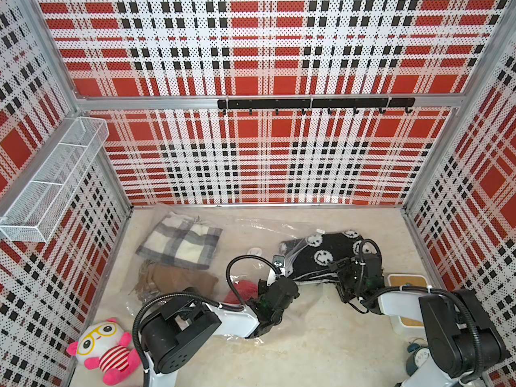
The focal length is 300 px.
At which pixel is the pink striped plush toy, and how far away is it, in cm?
(103, 346), 79.0 cm
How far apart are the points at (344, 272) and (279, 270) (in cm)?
22.0
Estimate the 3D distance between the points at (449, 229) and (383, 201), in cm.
29.1
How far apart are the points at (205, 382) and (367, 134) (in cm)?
94.9
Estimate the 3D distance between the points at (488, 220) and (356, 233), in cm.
37.4
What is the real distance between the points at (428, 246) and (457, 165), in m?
0.326
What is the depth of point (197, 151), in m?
1.084
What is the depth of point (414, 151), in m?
1.076
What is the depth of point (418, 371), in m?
0.597
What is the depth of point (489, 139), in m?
0.847
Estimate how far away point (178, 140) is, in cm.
104.1
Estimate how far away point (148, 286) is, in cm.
93.3
